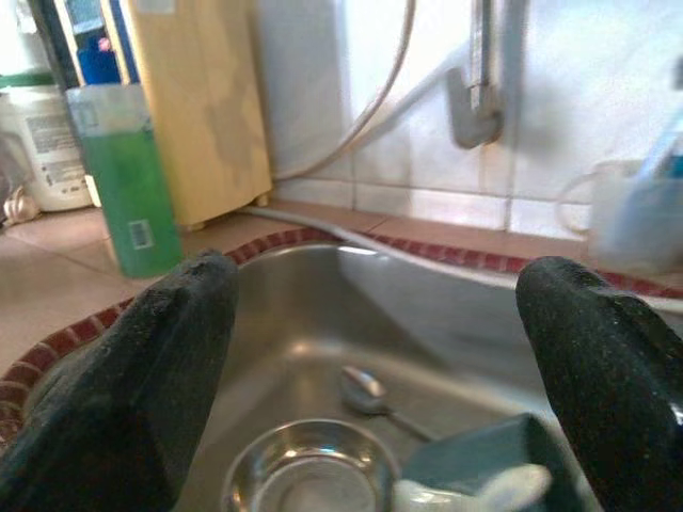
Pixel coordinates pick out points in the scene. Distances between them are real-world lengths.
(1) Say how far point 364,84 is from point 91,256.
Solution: 0.362 m
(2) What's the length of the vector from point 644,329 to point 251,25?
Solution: 0.575 m
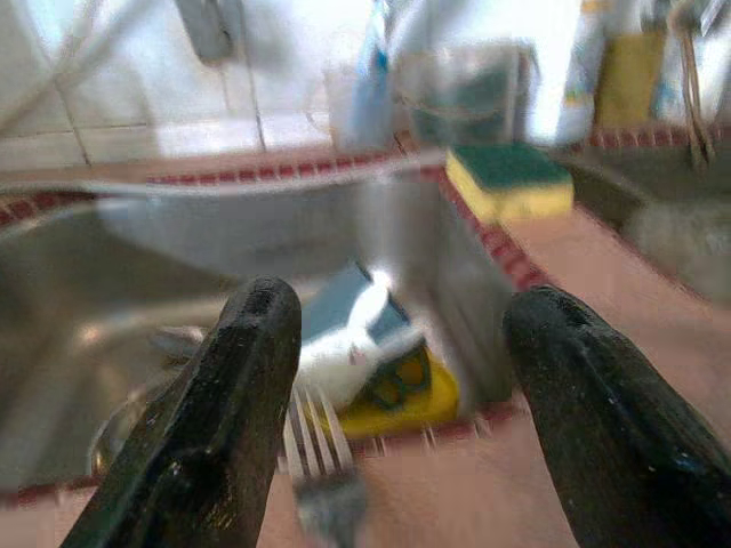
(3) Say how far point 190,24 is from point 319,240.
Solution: 0.226 m
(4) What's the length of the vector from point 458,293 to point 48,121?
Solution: 0.452 m
